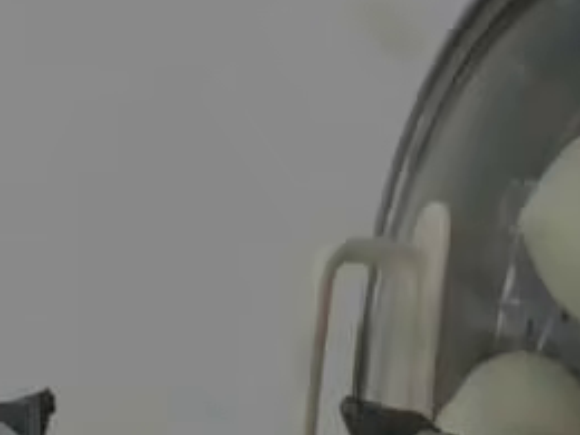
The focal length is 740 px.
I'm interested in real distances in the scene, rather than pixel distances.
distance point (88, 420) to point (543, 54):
41.8 centimetres
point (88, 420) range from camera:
55.7 centimetres
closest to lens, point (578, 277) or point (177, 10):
Point (578, 277)
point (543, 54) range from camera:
32.2 centimetres
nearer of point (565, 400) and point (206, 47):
Point (565, 400)
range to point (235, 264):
62.4 centimetres
